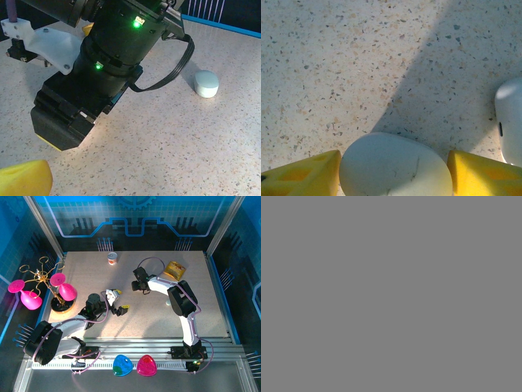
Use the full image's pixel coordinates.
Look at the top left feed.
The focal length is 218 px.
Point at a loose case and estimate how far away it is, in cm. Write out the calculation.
Position in the image: (206, 84)
Edges: (193, 83), (218, 83)
Size in the image = 218 - 193 = 25 px
Real size: about 4.3 cm
Distance from the camera = focal length * real size / size in the image = 218 * 4.3 / 25 = 37.5 cm
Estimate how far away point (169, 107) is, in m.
0.358
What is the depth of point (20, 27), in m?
0.212
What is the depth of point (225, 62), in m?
0.487
